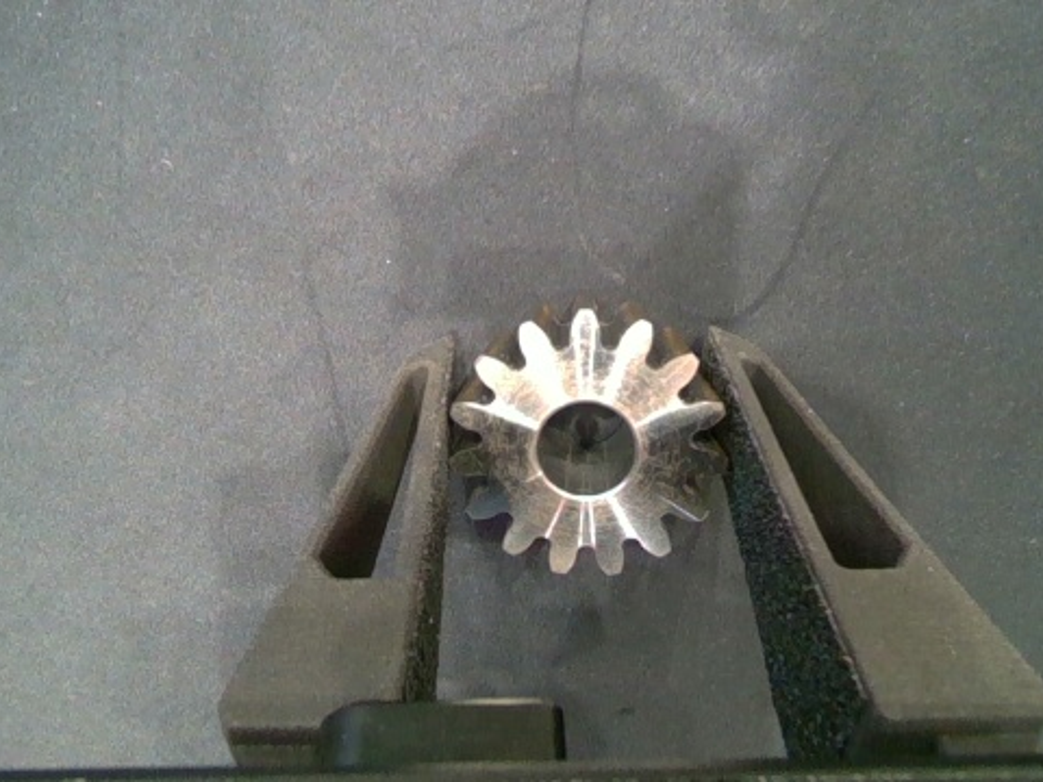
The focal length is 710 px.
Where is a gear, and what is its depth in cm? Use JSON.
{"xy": [592, 459], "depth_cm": 11.2}
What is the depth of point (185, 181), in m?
0.12
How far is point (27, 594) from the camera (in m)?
0.15
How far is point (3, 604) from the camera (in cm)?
15.4
